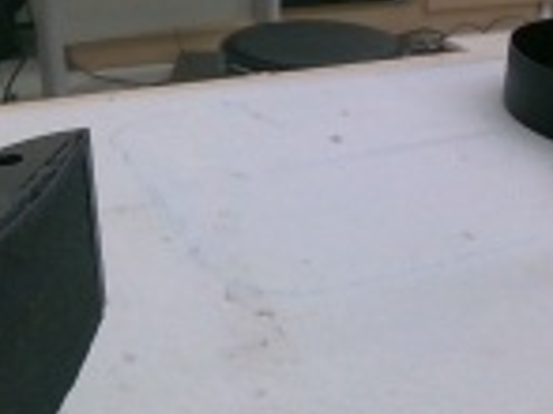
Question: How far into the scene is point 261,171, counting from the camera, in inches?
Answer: approximately 13.5 inches

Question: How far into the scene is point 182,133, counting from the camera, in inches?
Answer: approximately 15.0 inches

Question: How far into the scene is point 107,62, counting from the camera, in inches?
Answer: approximately 102.5 inches

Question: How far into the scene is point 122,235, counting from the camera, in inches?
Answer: approximately 11.5 inches

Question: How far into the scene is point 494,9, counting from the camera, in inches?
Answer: approximately 112.9 inches

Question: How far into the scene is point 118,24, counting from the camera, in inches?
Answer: approximately 77.8 inches

